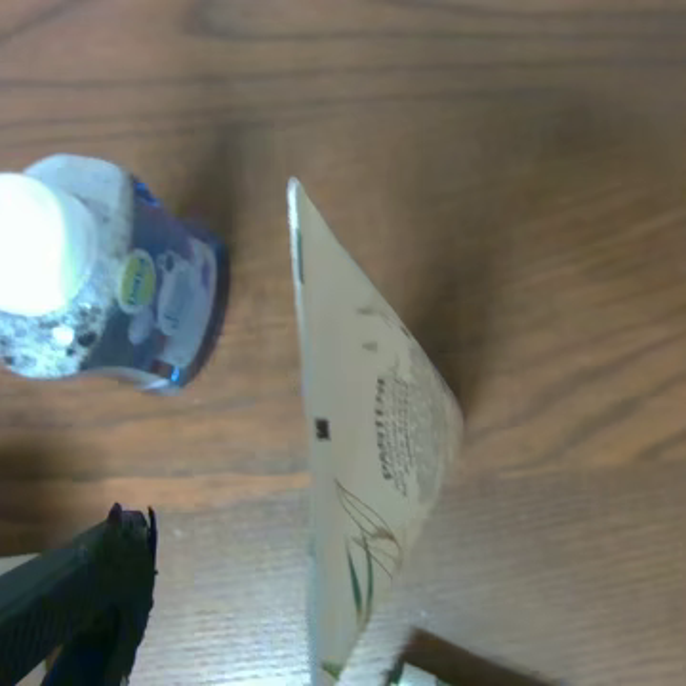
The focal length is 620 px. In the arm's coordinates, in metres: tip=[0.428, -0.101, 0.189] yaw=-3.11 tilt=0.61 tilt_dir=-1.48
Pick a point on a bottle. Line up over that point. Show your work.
Bottle: pixel (92, 277)
Spot straight below the gripper: (450, 493)
Gap right in the image ~ -0.117 m
Gap up in the image ~ 0.074 m
Image right, in the arm's axes = (cos(yaw), sin(yaw)) = (cos(-3.11), sin(-3.11)) = (-1.000, -0.032)
Image up, in the arm's axes = (-sin(yaw), cos(yaw)) = (0.032, -1.000)
Move = gap right * image right + gap up * image up = -0.117 * (-1.000, -0.032) + 0.074 * (0.032, -1.000) = (0.119, -0.070) m
Target = tip + move = (0.428, -0.101) + (0.119, -0.070) = (0.547, -0.171) m
Distance to move = sqrt(0.119**2 + (-0.070)**2) = 0.138 m
Lined up already (within 0.02 m)? 0.138 >= 0.02, so no
